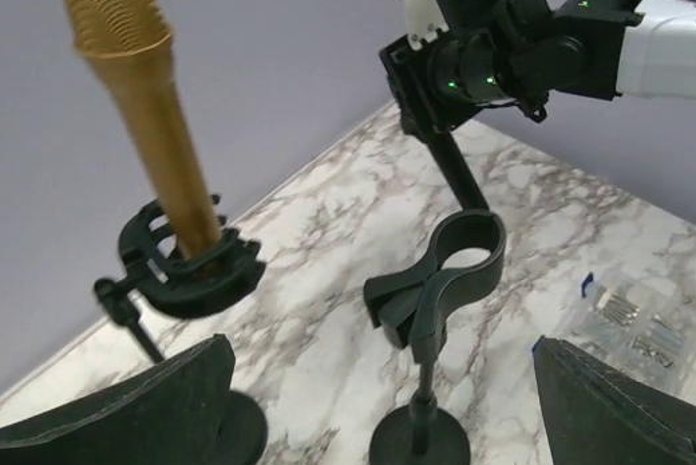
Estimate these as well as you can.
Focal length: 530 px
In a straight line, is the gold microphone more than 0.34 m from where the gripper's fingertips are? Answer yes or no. no
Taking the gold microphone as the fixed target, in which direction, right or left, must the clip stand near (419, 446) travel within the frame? left
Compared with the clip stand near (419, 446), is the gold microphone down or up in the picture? up
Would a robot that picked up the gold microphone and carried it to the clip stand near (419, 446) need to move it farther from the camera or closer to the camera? farther
